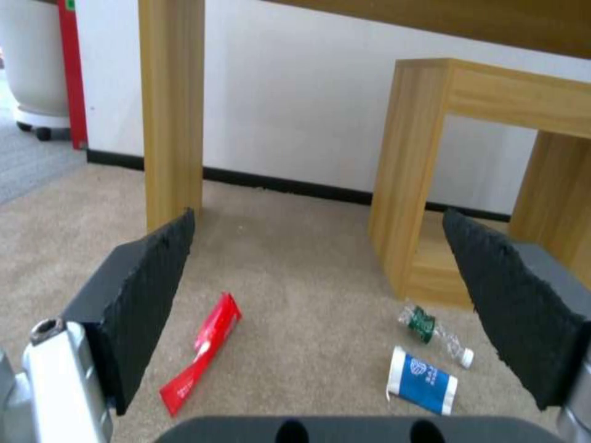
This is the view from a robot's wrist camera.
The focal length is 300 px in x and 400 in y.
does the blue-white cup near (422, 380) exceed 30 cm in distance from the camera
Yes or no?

Yes

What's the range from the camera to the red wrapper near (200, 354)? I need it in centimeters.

~54.4 cm

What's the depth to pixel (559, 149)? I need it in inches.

~38.3 in

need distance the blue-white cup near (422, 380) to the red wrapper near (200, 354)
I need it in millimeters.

~410 mm

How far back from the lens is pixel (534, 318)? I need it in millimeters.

~82 mm

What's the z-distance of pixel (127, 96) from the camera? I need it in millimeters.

~1257 mm

